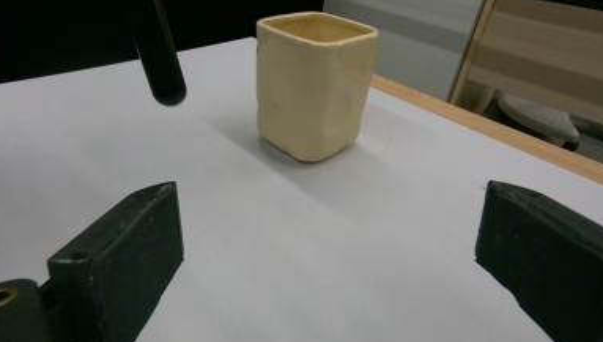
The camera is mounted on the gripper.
Say whether point (210, 286) is located less than 37 centimeters from the camera that shot this. True or false?
Answer: True.
How far is point (529, 185) from where the picture was taken?
Answer: Approximately 31.7 centimeters.
Using depth, how far is point (92, 73) from point (216, 323)?
Answer: Estimated: 39.8 centimeters.
Pick the farther one: point (167, 323) or point (225, 139).
Answer: Farther: point (225, 139)
Compute the norm of the vector from point (167, 323) to point (225, 139).
Answer: That's roughly 19.2 centimeters.
depth of point (216, 323)
Answer: About 18.7 centimeters.
When you look at this picture and think about how far things are from the camera, which would you say is nearer, point (543, 177) or point (92, 73)?
Answer: The nearer one is point (543, 177).
